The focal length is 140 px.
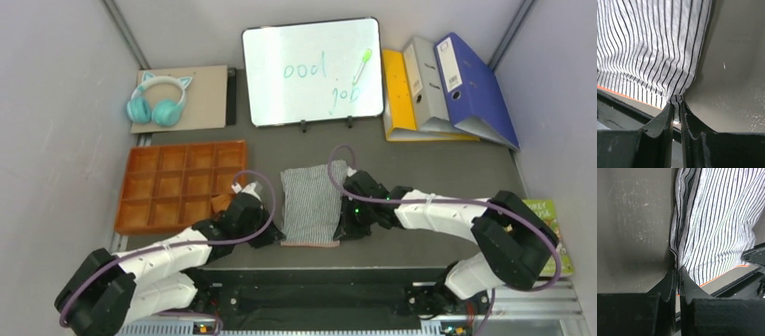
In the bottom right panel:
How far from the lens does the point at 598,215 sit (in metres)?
0.09

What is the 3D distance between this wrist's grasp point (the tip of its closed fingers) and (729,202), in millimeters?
101

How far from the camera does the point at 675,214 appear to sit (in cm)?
12.7

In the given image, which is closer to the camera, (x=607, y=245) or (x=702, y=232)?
(x=607, y=245)

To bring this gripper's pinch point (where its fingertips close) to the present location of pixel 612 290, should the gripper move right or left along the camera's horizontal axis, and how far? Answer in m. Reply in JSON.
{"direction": "left", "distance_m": 0.057}

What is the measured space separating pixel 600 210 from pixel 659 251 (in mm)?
62

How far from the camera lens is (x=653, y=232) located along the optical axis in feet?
0.40

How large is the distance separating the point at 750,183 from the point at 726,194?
1.80 inches

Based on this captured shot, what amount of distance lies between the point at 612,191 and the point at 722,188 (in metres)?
0.11

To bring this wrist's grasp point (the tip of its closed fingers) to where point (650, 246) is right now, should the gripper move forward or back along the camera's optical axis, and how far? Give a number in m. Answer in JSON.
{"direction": "back", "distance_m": 0.023}

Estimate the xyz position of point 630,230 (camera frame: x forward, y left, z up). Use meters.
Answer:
(0.109, 0.041, 0.017)

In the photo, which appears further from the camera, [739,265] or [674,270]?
[739,265]

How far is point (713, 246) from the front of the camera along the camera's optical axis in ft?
0.57

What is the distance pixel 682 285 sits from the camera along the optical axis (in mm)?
94

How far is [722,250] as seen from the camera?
0.619ft

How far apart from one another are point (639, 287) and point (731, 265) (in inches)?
5.64

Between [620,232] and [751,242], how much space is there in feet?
0.68

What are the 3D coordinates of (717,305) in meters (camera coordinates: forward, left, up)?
(0.032, -0.009, -0.013)

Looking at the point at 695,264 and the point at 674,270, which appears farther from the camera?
the point at 695,264

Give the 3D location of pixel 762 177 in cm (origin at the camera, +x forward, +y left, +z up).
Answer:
(18.3, -10.8, 10.0)

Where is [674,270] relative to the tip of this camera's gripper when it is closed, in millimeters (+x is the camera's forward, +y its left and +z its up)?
(-19, 3, 2)

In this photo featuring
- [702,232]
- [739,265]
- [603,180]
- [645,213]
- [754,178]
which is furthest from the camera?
[739,265]

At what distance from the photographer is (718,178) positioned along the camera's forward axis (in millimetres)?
139

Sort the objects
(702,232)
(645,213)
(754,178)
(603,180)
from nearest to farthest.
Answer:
(603,180), (645,213), (702,232), (754,178)

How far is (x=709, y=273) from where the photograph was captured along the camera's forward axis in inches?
7.16

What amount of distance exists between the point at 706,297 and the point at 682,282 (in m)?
0.07

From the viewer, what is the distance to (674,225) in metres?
0.13
